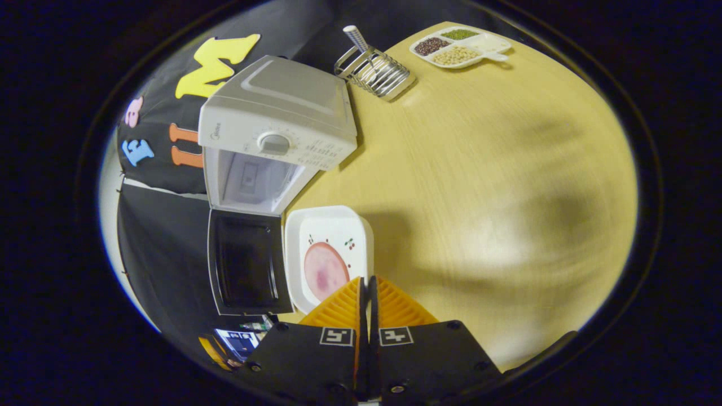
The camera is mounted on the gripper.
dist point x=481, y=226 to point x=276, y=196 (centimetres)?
50.4 centimetres.

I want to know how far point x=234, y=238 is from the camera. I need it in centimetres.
44.1 centimetres.

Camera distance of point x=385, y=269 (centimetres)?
21.2 centimetres.

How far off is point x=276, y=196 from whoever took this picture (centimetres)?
48.7 centimetres.

